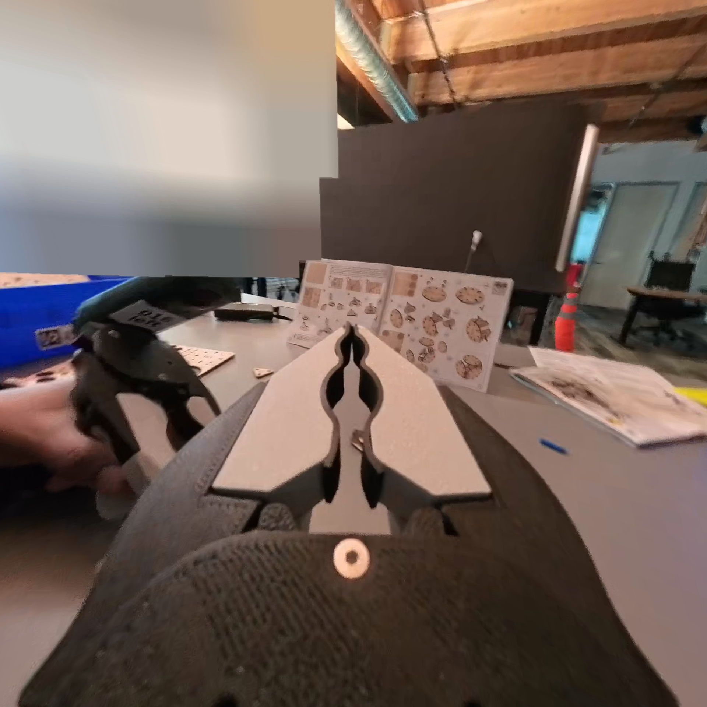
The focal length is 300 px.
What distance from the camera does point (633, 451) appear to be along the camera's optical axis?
0.327m

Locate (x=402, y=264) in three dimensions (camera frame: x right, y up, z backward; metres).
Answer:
(0.084, 0.152, -0.508)

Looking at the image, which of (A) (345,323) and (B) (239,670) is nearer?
(B) (239,670)

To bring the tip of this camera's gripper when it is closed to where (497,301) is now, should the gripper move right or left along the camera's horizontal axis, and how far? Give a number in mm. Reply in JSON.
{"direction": "right", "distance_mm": 210}

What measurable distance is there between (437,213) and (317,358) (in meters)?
0.479

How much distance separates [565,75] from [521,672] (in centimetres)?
613.6

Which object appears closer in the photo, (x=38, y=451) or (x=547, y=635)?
(x=547, y=635)

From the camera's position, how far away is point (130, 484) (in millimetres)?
161

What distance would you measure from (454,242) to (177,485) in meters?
0.506

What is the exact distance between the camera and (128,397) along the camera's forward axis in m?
0.181

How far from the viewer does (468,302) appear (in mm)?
447

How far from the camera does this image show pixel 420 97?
4.690m

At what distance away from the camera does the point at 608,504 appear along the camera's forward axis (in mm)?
252

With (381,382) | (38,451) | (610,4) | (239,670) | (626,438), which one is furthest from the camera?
(610,4)

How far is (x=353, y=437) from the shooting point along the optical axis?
29.7 cm

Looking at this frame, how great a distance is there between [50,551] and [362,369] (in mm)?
230

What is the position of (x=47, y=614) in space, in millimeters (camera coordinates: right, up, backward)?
(-155, -132, -150)

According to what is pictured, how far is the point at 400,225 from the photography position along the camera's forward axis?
51.7cm

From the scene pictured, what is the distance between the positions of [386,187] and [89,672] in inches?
24.11

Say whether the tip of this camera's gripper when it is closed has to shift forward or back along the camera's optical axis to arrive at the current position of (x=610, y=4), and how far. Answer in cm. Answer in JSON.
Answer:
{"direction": "forward", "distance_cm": 271.6}

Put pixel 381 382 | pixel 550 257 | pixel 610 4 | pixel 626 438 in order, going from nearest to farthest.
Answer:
pixel 381 382 < pixel 626 438 < pixel 550 257 < pixel 610 4

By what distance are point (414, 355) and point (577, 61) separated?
586.5 cm

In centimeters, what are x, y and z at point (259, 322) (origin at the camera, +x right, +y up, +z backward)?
(-21.6, 7.1, -68.1)

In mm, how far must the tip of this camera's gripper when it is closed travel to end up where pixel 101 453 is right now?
173

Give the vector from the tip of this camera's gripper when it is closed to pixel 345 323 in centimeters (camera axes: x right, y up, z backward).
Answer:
(-1.5, 3.9, -37.0)

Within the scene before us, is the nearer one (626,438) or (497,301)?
(626,438)

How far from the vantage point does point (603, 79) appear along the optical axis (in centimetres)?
384.7
